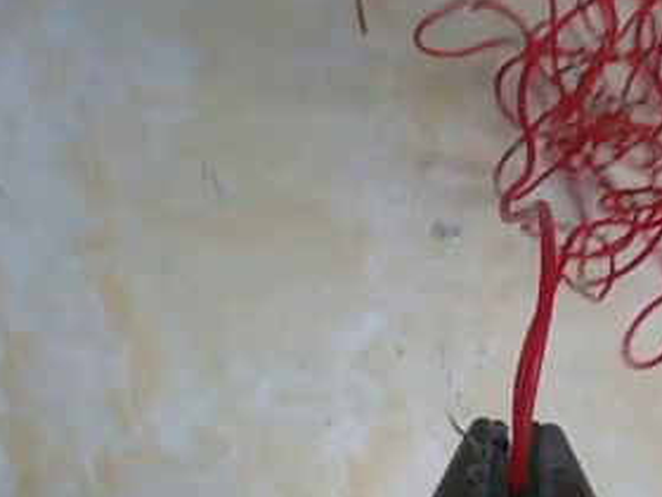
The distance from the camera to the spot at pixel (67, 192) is 11 inches.
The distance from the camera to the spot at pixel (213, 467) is 12 inches.
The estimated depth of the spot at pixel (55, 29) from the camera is 11 inches.
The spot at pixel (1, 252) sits 11 inches from the camera.
